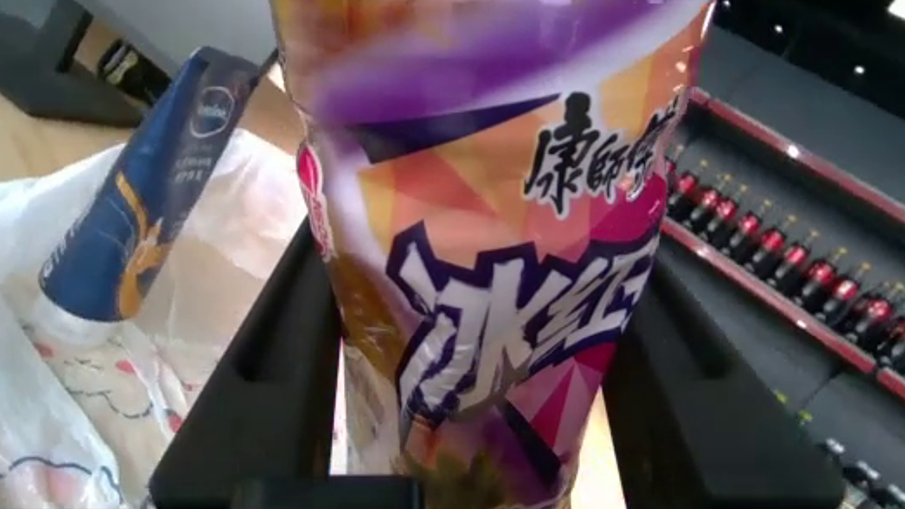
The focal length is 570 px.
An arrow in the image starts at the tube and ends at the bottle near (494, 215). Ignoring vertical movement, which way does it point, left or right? Right.
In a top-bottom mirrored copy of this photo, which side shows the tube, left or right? Left.
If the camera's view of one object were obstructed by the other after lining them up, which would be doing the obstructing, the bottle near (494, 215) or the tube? The bottle.
